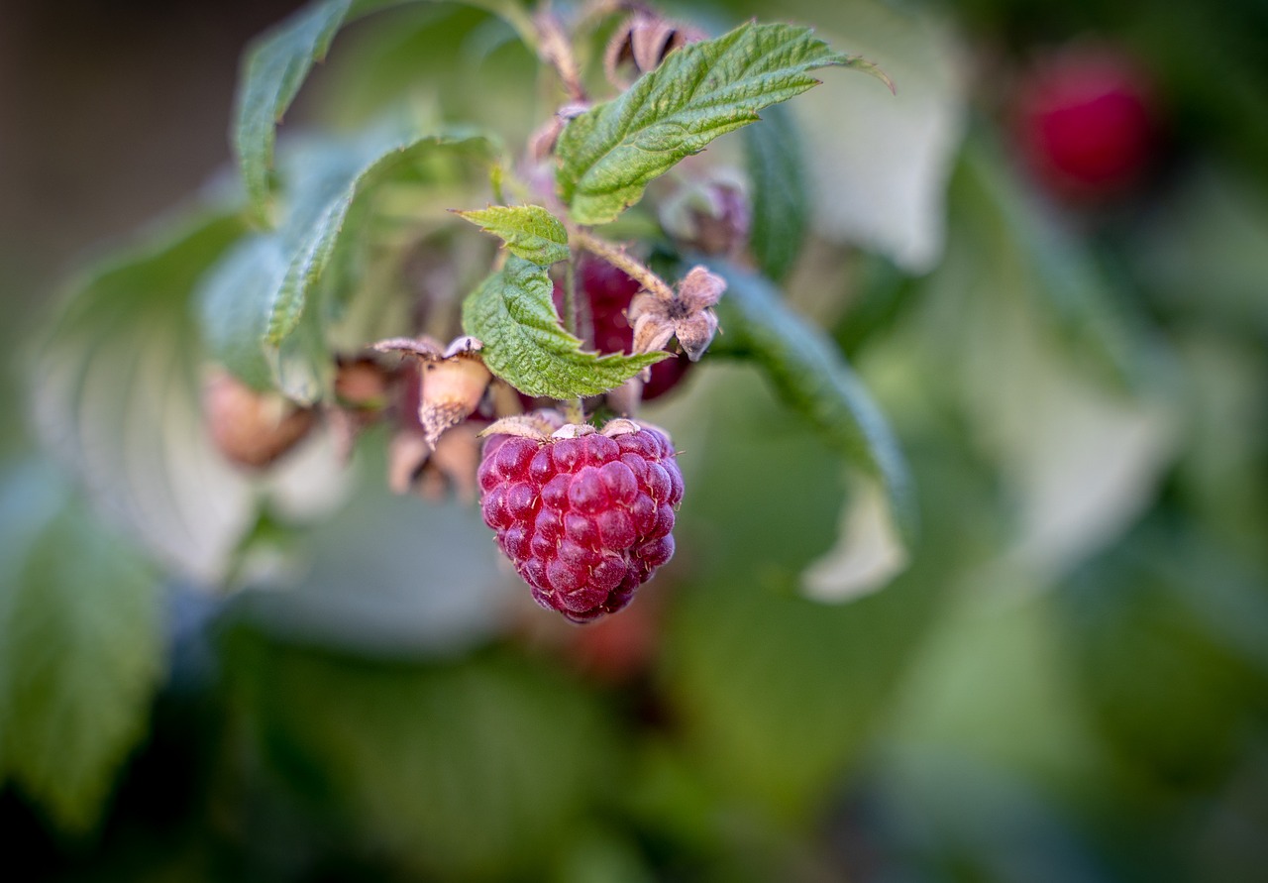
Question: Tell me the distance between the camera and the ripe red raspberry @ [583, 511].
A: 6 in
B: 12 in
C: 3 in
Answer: A: 6 in

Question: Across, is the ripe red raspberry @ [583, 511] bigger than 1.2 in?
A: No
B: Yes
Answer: A: No

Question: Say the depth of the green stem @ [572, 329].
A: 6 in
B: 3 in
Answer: A: 6 in

